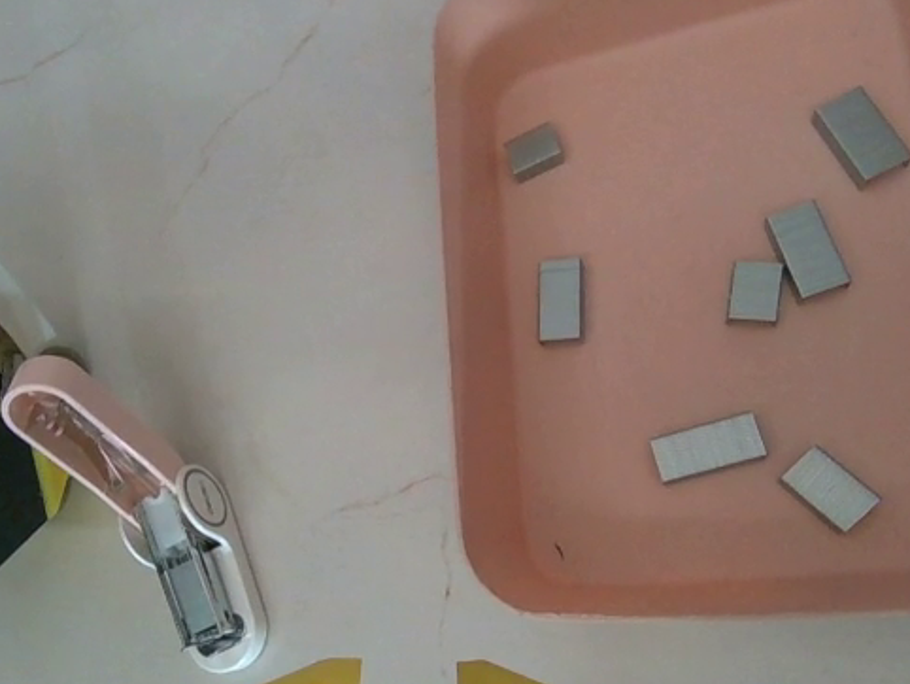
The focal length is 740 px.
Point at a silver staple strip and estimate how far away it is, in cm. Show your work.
Pixel: (727, 443)
Opposite edges: (657, 462), (759, 434)
Apparent size = √((759 - 657)² + (462 - 434)²) = 106 px
Actual size ≈ 2.6 cm
Distance = focal length × actual size / apparent size = 740 × 2.6 / 106 = 18.2 cm
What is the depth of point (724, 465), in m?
0.195
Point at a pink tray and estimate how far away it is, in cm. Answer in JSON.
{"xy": [680, 87], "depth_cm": 22.3}
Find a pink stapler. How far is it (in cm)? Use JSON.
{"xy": [172, 507], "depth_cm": 23.9}
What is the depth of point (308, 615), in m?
0.237
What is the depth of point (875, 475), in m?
0.185
